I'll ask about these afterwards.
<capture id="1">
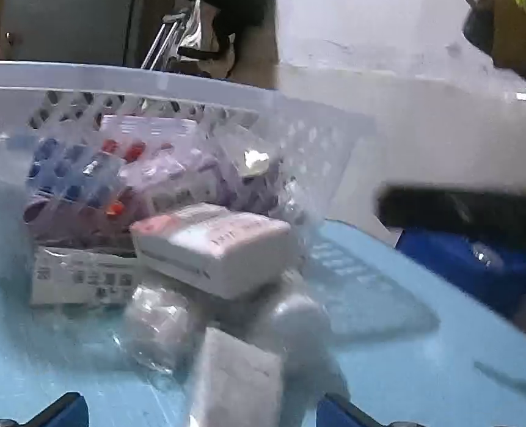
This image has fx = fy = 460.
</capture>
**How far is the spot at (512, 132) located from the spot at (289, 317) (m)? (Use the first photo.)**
The spot at (512, 132) and the spot at (289, 317) sit about 0.7 m from each other.

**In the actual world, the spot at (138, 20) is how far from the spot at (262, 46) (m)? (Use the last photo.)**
The straight-line distance between the spot at (138, 20) and the spot at (262, 46) is 1.6 m.

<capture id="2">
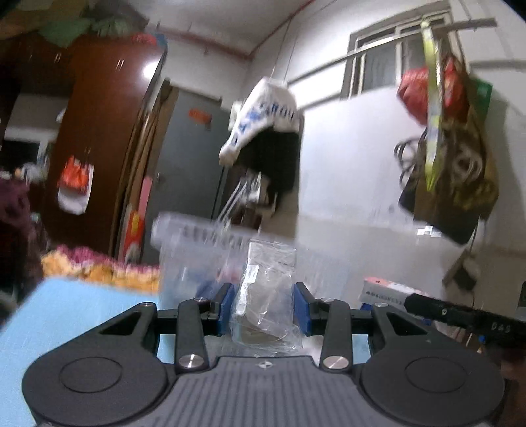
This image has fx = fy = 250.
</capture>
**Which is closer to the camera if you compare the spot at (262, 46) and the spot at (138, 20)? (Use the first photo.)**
Weighing the spot at (262, 46) against the spot at (138, 20) for camera distance, the nearer is the spot at (262, 46).

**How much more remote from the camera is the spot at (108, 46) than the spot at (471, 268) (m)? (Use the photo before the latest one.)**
The distance from the camera to the spot at (108, 46) minus the distance to the spot at (471, 268) comes out to 1.9 m.

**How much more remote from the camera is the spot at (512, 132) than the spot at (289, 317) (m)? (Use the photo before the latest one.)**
Depth-wise, the spot at (512, 132) exceeds the spot at (289, 317) by 0.5 m.

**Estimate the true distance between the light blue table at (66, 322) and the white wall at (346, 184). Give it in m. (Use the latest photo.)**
The Euclidean distance from the light blue table at (66, 322) to the white wall at (346, 184) measures 1.1 m.

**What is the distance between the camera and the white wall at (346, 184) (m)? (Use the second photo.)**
From where the picture was taken, the white wall at (346, 184) is about 1.1 m away.

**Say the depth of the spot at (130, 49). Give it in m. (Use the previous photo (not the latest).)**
The depth at the spot at (130, 49) is 2.6 m.

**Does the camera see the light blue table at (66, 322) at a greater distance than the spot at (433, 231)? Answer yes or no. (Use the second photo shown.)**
No.

